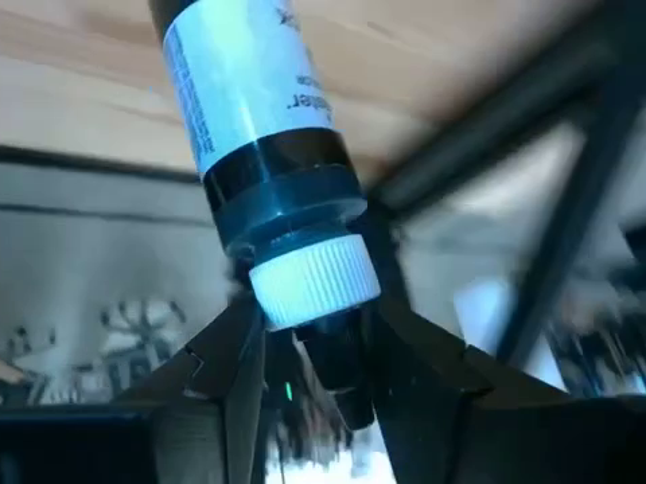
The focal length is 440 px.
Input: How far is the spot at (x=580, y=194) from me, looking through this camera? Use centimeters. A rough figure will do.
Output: Around 24 centimetres.
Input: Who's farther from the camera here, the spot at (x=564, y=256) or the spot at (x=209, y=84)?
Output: The spot at (x=564, y=256).
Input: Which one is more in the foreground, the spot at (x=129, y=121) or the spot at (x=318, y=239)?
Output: The spot at (x=318, y=239).
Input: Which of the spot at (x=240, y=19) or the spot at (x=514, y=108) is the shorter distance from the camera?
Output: The spot at (x=240, y=19).
